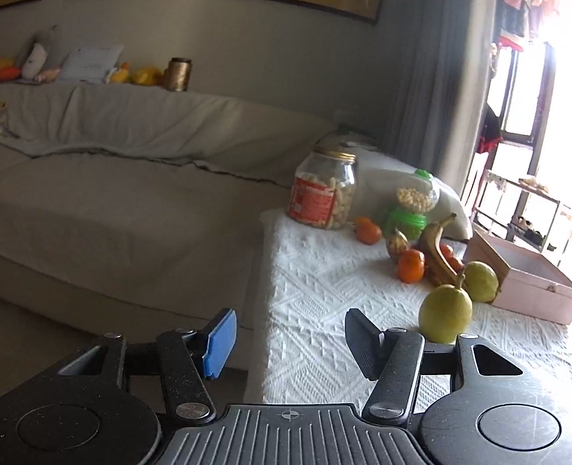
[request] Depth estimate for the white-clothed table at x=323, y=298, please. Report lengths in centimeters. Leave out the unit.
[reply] 36.2
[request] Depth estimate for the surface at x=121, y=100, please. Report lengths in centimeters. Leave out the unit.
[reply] 111.6
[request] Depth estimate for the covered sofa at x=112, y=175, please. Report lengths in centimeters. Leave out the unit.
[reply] 84.0
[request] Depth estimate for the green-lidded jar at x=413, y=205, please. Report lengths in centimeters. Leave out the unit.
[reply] 57.7
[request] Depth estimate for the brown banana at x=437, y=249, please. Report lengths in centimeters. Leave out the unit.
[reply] 47.2
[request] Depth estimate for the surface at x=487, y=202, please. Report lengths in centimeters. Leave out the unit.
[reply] 272.9
